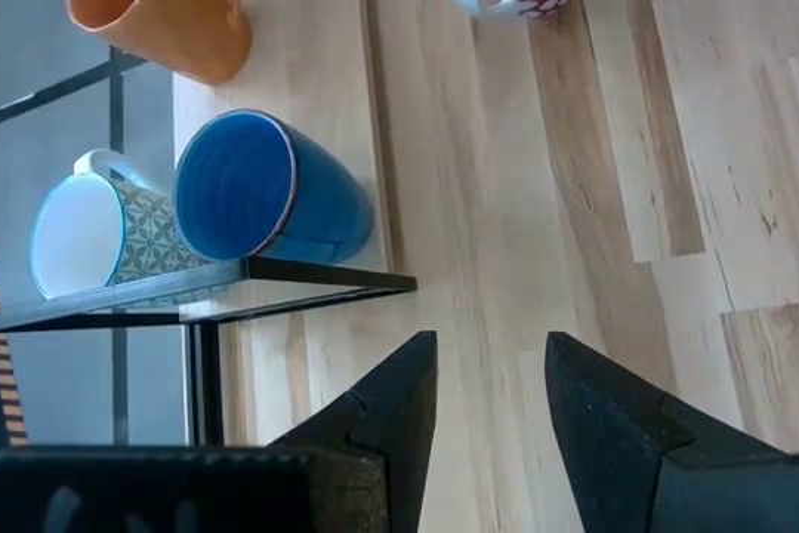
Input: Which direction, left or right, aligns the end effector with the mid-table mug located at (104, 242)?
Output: Left.
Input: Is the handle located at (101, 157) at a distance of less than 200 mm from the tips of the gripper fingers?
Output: Nope
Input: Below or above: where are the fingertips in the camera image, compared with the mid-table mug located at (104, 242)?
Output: In the camera image, the fingertips are below the mid-table mug located at (104, 242).
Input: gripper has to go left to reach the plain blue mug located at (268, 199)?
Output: Yep
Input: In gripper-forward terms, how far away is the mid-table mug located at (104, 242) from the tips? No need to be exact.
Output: It's 17 cm.
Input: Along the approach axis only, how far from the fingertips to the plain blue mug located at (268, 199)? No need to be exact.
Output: Roughly 22 cm.
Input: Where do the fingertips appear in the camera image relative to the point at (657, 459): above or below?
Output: In the camera image, the fingertips are above the point at (657, 459).
